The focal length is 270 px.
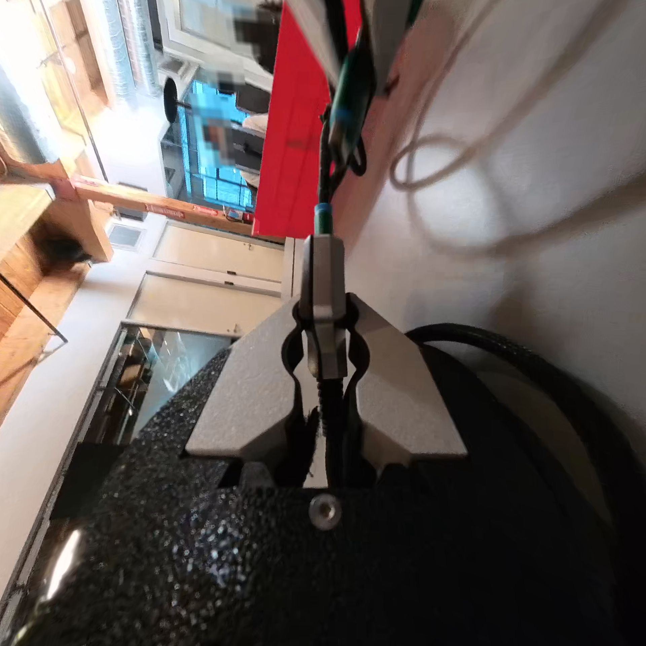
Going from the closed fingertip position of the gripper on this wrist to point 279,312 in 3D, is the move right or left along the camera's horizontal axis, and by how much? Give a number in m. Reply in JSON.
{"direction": "left", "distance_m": 0.019}

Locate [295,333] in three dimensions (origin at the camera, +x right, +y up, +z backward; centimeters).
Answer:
(-1.1, -0.4, -10.3)

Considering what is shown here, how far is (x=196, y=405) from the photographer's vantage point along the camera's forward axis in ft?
0.243

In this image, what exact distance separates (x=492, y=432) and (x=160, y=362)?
442.0 centimetres

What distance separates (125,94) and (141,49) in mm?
800

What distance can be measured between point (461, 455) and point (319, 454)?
249mm

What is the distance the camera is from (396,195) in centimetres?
20.7

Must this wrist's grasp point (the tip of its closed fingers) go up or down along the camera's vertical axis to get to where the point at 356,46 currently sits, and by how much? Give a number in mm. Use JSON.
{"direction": "up", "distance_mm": 83}

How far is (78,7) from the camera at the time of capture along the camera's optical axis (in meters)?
3.569

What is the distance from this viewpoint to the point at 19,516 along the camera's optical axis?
261.4 centimetres

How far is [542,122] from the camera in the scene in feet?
0.339

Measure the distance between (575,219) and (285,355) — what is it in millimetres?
105

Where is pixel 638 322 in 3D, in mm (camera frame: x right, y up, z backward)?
(82, 0, -70)

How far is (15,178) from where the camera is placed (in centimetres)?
291.7

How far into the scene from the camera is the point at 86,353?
3.486 meters

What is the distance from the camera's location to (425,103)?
0.612ft

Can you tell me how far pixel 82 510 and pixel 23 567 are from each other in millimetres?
2655

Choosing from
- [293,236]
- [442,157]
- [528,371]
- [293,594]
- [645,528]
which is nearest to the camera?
[293,594]

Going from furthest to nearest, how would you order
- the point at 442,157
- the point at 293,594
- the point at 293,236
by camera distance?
the point at 293,236 > the point at 442,157 > the point at 293,594

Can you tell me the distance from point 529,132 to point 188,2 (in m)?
8.028

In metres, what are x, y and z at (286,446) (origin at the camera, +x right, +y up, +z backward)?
(-0.010, -0.033, -0.073)

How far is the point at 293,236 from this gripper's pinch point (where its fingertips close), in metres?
0.314

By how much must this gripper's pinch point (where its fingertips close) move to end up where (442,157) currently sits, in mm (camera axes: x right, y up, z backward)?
(71, 82, -8)

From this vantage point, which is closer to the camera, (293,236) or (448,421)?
(448,421)

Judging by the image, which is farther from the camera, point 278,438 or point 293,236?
point 293,236

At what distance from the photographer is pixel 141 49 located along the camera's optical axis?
13.034 feet

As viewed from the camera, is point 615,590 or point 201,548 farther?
point 615,590
